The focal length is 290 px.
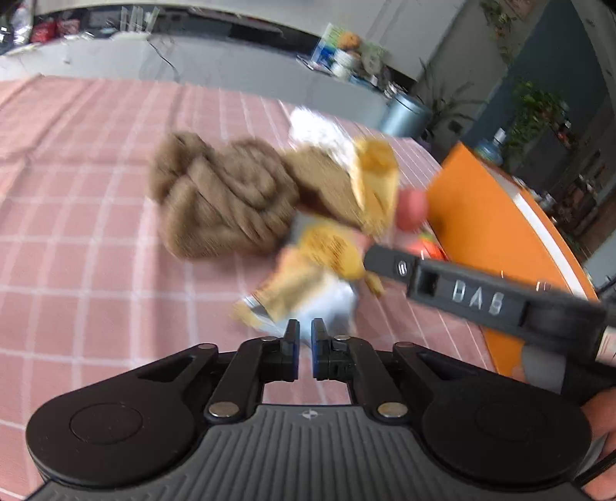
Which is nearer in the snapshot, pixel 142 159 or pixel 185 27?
pixel 142 159

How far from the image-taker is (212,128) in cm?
32.9

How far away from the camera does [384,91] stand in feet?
5.099

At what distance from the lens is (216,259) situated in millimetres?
208

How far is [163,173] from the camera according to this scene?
189mm

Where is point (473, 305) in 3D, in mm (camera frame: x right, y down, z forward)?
(62, 18, 96)

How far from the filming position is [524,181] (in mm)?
2228

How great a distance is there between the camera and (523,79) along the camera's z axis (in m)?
1.599

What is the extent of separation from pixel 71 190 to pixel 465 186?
43.7 cm

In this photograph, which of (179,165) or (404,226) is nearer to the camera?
(179,165)

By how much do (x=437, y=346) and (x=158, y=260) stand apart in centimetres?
24.6

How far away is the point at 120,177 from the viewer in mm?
219

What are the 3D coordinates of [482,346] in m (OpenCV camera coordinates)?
(0.187, 0.095, 0.260)

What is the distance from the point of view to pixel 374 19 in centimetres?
123.5

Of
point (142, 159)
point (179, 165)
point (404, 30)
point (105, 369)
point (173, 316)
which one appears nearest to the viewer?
point (105, 369)

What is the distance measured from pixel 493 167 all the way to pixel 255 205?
0.388 meters

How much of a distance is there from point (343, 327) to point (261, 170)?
0.409 feet

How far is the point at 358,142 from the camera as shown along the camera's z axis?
25.3 centimetres

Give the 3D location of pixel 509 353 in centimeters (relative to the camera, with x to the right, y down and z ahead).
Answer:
(21.0, 10.0, 23.6)

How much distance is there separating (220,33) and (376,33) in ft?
3.009

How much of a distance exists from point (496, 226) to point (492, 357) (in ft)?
0.480

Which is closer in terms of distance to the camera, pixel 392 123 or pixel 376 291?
pixel 376 291

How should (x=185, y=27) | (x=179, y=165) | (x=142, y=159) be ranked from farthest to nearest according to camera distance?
(x=185, y=27) → (x=142, y=159) → (x=179, y=165)
